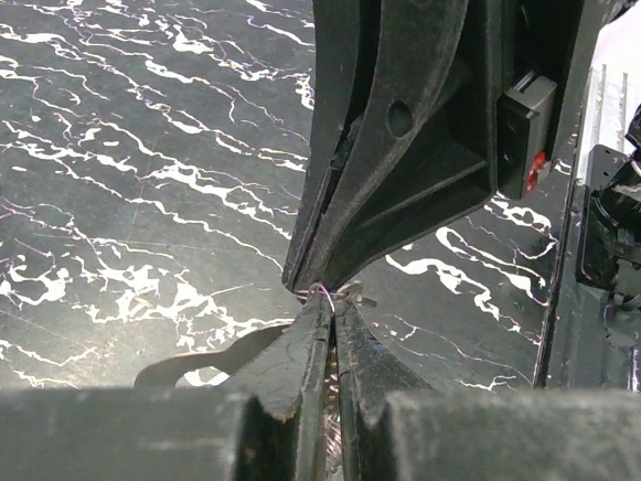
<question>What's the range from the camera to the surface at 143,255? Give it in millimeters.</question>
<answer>About 341 millimeters from the camera.</answer>
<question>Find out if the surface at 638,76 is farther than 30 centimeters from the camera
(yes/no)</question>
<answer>yes</answer>
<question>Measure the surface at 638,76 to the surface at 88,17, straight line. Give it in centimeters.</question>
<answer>Around 67.4 centimeters, point to point.</answer>
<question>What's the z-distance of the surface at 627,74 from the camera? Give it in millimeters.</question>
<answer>Around 619 millimeters.</answer>
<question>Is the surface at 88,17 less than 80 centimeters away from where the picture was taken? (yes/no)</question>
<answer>yes</answer>
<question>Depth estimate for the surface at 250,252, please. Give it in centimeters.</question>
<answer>It's roughly 35.6 centimeters from the lens.</answer>
